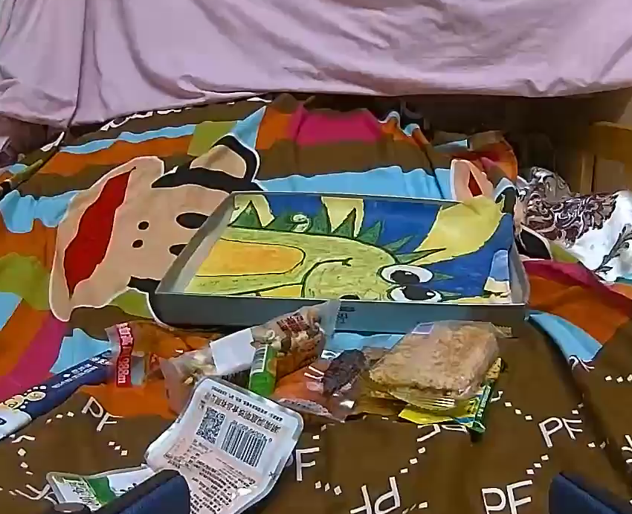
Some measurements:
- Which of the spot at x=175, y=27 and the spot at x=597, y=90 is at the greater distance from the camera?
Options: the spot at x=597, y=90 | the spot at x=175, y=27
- the spot at x=175, y=27
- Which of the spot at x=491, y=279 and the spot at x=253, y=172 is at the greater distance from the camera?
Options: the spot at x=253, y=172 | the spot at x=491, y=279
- the spot at x=253, y=172
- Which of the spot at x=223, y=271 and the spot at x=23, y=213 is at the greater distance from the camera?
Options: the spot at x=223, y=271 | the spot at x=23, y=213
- the spot at x=23, y=213
